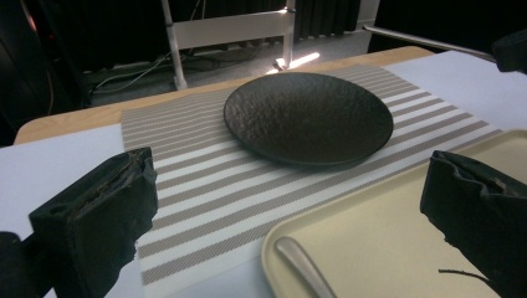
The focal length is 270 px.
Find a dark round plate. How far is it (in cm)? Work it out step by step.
Position in the image: (306, 118)
Endpoints: (225, 119), (392, 119)
Size in pixels = 392 − 225 = 167 px
True size ≈ 20.2 cm
Depth = focal length × true size ÷ size in pixels = 270 × 20.2 ÷ 167 = 32.7 cm
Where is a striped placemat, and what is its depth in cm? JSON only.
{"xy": [229, 194], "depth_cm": 26.4}
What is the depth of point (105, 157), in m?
0.305
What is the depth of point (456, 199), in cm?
7.7
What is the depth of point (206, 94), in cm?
42.2
